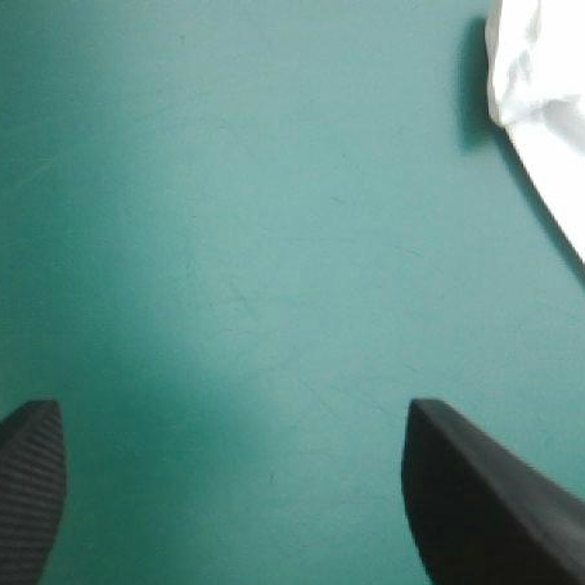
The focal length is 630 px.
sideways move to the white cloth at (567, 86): right 0.157 metres
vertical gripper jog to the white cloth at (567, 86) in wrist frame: up 0.049 metres
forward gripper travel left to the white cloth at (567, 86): 0.211 metres
